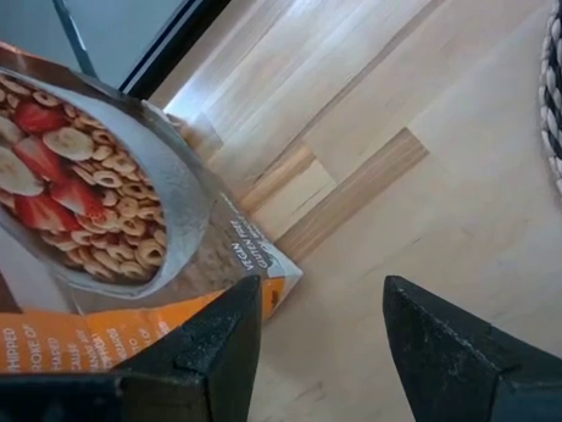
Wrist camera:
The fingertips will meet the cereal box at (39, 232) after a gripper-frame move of 10.6 cm left, 0.1 cm up and 4.4 cm forward.
